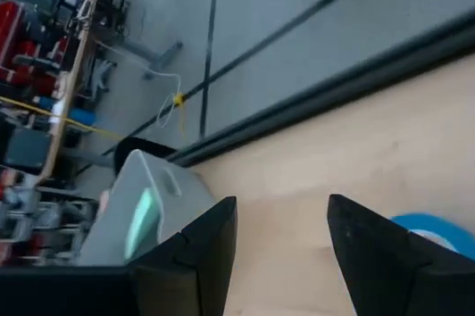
In the photo, the blue tape roll @ (424, 221) is found to the right of the gripper.
For the fingertips to be even with the blue tape roll @ (424, 221), the arm must advance 4.5 centimetres.
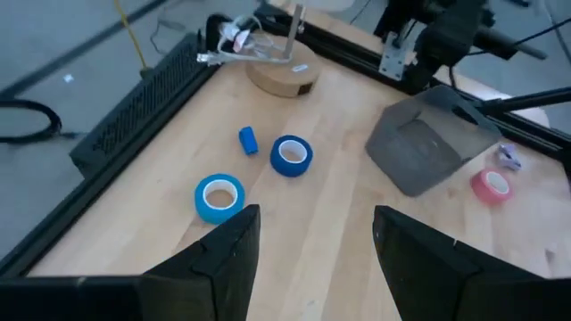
In the photo, the blue tape roll @ (215, 215) is found to the left of the gripper.
For the fingertips to be even with the blue tape roll @ (215, 215), the arm must advance 21.1 centimetres.
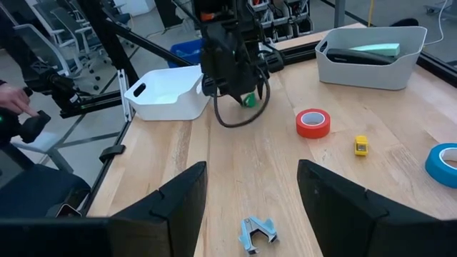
In the photo, the red tape roll @ (313, 118) is found to the right of the gripper.
For the fingertips to be even with the red tape roll @ (313, 118), the arm must advance 32.7 centimetres.
